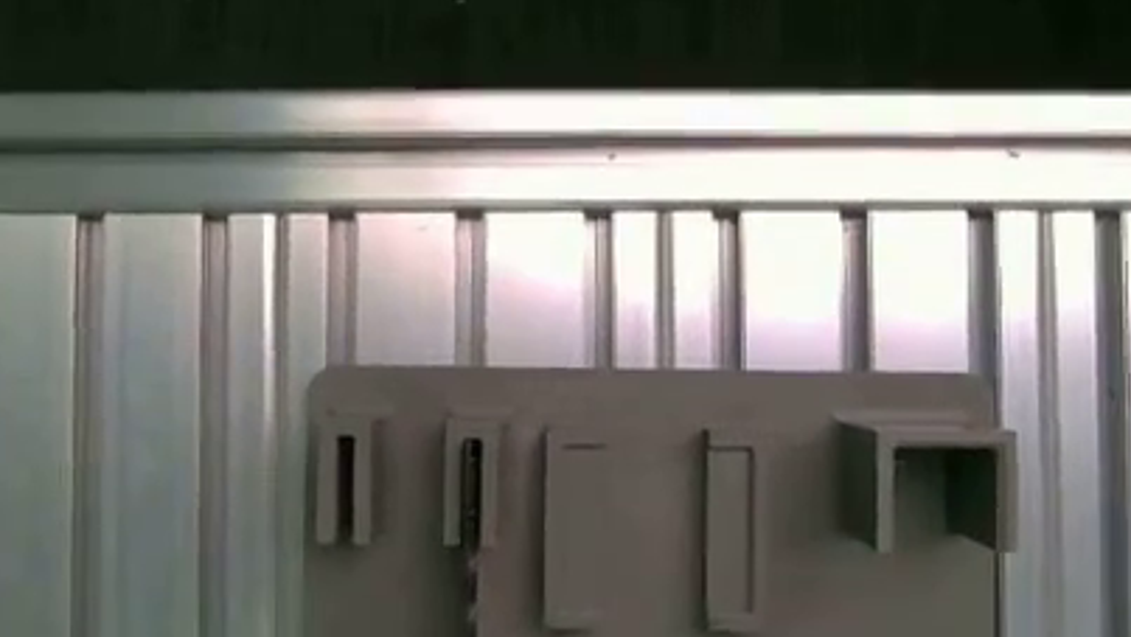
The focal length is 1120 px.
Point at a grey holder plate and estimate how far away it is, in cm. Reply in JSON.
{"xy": [545, 548], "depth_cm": 32.3}
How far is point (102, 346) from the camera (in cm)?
34.5
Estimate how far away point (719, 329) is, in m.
0.345
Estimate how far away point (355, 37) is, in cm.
116.9
